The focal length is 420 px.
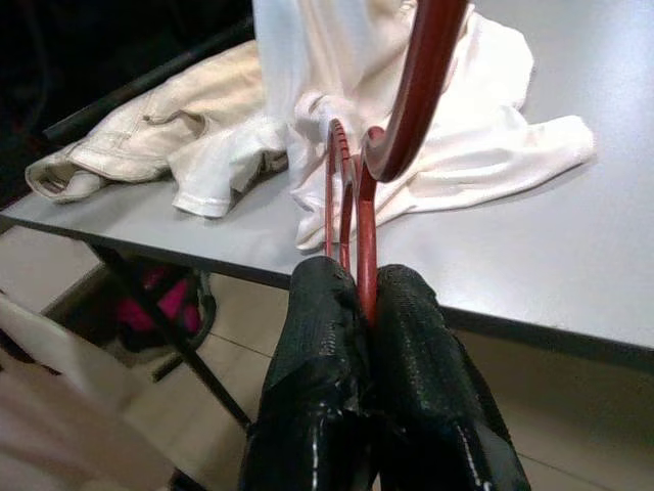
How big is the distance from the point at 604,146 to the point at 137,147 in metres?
0.47

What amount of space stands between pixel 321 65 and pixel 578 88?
0.663 ft

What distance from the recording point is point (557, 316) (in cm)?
17.7

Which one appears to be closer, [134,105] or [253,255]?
[253,255]

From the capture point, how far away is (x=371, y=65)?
0.29m

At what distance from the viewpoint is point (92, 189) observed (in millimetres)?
495

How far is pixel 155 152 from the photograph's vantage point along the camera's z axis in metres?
0.48

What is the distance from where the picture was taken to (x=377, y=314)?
3.02 inches

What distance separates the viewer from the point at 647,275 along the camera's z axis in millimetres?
177

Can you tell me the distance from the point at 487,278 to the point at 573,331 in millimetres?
45

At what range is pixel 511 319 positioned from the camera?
0.602ft

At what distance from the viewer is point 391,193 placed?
0.921ft

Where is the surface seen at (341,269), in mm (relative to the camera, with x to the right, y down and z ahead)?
(3, 5, 85)

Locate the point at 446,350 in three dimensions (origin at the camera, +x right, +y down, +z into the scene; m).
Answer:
(0.019, 0.017, 0.065)

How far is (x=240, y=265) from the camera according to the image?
0.28 meters

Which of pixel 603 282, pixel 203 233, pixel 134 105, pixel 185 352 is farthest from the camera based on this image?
pixel 185 352

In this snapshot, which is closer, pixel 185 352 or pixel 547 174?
pixel 547 174

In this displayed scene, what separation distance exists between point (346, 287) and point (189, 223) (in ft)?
1.00

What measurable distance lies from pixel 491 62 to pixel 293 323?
42.2 cm

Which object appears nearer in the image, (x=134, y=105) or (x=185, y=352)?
(x=134, y=105)

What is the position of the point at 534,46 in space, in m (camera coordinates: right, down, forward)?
(0.207, -0.198, 0.408)

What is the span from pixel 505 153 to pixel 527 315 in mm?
135

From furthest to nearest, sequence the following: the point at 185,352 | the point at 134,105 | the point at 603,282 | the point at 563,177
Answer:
the point at 185,352 → the point at 134,105 → the point at 563,177 → the point at 603,282
